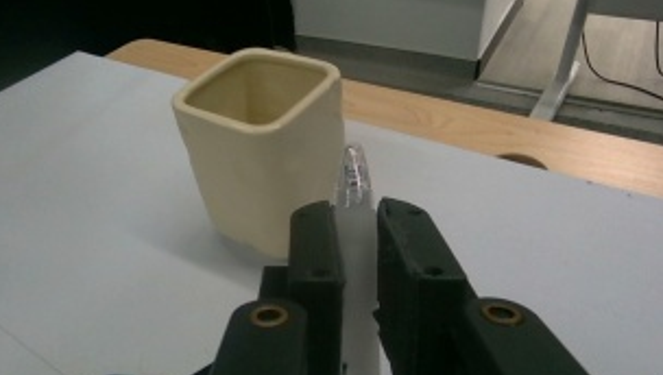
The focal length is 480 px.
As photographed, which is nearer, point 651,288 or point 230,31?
point 651,288

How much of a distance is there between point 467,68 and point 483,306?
70.22 inches

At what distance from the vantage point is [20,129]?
466mm

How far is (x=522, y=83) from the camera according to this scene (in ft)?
5.606

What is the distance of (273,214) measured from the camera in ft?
0.912

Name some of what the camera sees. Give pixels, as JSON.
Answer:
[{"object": "clear pen", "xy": [354, 184]}]

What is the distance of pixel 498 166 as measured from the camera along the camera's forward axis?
0.375 m

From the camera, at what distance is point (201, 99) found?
0.289 m

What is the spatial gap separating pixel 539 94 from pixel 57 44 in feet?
4.752

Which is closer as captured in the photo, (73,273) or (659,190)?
(73,273)

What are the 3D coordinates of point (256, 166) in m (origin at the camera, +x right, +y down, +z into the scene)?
(-0.041, -0.011, 0.255)

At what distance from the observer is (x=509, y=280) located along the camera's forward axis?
0.960ft

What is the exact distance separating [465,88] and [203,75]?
5.116ft

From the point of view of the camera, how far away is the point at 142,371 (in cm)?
25.8

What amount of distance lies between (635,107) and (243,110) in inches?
64.13

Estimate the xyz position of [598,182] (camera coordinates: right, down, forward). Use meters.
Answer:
(0.212, -0.004, 0.384)

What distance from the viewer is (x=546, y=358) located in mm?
60
